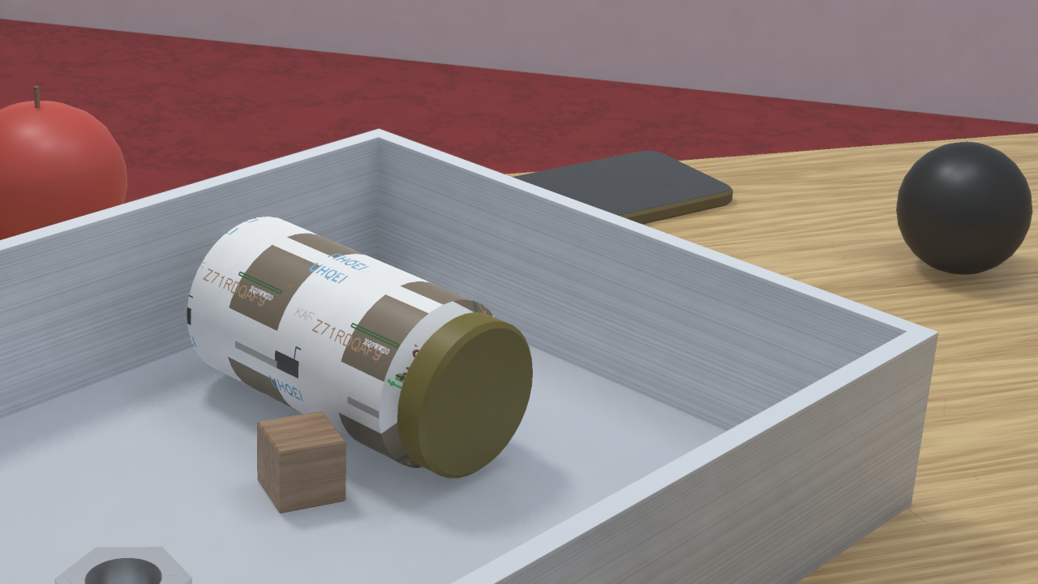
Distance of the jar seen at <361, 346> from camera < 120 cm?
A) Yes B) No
A) Yes

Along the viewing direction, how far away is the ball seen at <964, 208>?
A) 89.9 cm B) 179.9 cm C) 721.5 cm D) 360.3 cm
A) 89.9 cm

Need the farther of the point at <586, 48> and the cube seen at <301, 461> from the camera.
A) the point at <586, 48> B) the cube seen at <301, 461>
A) the point at <586, 48>

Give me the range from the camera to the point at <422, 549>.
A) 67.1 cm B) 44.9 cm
A) 67.1 cm

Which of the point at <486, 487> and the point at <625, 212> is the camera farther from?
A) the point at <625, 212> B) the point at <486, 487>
A) the point at <625, 212>

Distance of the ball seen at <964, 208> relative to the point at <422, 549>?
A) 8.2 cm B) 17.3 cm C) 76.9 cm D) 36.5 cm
D) 36.5 cm

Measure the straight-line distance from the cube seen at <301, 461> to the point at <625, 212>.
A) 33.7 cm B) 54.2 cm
A) 33.7 cm

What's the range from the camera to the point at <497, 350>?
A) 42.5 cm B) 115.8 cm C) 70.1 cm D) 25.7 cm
C) 70.1 cm

